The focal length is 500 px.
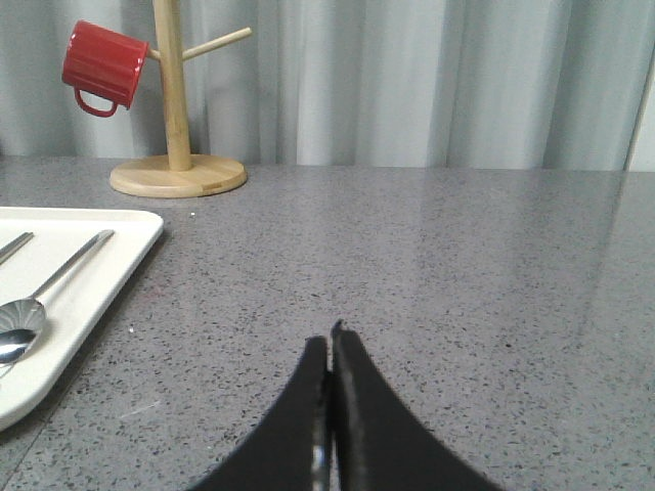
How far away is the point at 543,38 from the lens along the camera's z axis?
62.4cm

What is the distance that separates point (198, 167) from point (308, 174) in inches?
5.30

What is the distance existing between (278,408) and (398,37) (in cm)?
60.9

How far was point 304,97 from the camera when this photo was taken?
642mm

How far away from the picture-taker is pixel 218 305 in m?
0.330

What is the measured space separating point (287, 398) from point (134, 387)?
19.7 centimetres

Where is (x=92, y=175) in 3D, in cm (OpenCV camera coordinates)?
(-27.1, -6.8, 59.3)

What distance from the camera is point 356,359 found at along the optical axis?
9.9 centimetres

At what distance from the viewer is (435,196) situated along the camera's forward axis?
0.565 meters

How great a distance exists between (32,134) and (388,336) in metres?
0.590

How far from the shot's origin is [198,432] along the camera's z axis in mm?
228

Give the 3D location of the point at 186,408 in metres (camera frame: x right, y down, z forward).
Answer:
(-0.066, 0.083, 0.242)

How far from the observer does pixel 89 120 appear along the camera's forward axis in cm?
65.5

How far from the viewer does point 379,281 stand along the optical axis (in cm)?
36.9

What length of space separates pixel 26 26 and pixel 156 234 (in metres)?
0.395

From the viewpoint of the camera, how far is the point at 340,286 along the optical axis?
36.0 centimetres

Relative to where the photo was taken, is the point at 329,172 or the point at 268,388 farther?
the point at 329,172

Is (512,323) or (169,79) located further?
(169,79)

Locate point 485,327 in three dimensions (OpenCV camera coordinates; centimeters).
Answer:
(10.1, 5.9, 31.5)

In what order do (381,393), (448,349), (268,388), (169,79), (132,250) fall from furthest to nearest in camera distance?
(169,79)
(132,250)
(448,349)
(268,388)
(381,393)

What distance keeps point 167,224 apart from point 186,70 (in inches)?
10.10

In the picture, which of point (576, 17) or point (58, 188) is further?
point (576, 17)

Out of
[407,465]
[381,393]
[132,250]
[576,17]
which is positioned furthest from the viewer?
[576,17]
